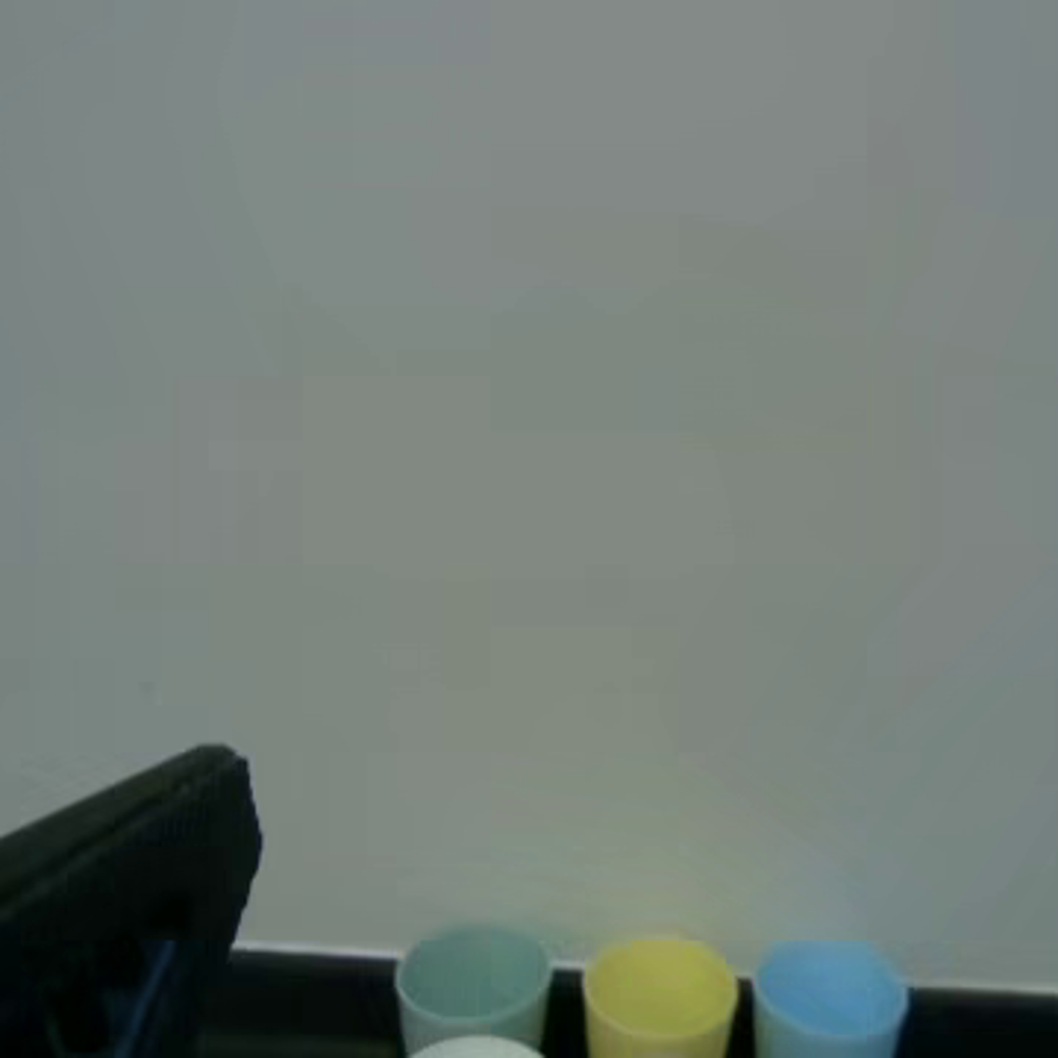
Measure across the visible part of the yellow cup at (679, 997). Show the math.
Real size: about 7.2 cm
Edges: (586, 997), (736, 997)
Size in the image = 736 - 586 = 150 px
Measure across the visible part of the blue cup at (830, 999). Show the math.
Real size: about 7.2 cm
Edges: (756, 999), (906, 999)
Size in the image = 906 - 756 = 150 px
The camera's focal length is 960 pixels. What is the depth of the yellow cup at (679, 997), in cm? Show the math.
Distance = focal length * real size / size in the image = 960 * 7.2 / 150 = 46.1 cm
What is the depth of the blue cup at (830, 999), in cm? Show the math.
Distance = focal length * real size / size in the image = 960 * 7.2 / 150 = 46.1 cm
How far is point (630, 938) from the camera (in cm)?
50.8
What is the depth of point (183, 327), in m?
0.45
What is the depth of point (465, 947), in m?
0.49
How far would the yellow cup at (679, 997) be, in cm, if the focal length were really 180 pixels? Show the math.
Distance = focal length * real size / size in the image = 180 * 7.2 / 150 = 8.6 cm
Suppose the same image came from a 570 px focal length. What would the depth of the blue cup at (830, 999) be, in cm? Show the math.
Distance = focal length * real size / size in the image = 570 * 7.2 / 150 = 27.4 cm
